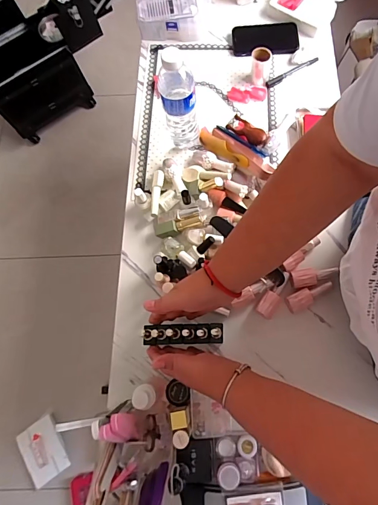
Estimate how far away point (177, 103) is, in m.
0.600
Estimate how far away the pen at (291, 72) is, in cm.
77.4
